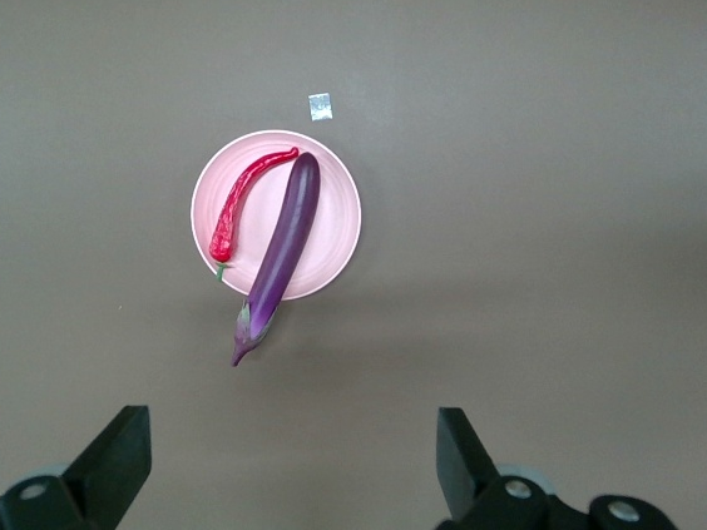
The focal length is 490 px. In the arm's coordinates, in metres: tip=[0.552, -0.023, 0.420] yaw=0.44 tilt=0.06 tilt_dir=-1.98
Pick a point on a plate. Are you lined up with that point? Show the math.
Plate: pixel (335, 222)
Going straight down, the gripper lands at: (332, 243)
Error right in the image ≈ 0.004 m
Error up in the image ≈ 0.025 m
Image right, in the arm's axes = (cos(yaw), sin(yaw)) = (cos(0.44), sin(0.44)) = (0.905, 0.426)
Image up, in the arm's axes = (-sin(yaw), cos(yaw)) = (-0.426, 0.905)
Move = error right * image right + error up * image up = 0.004 * (0.905, 0.426) + 0.025 * (-0.426, 0.905) = (-0.007, 0.024) m
New position = tip + move = (0.552, -0.023) + (-0.007, 0.024) = (0.545, 0.001) m
Distance to move = sqrt((-0.007)^2 + 0.024^2) = 0.025 m
Lined up (within 0.02 m)? 0.025 >= 0.02, so no
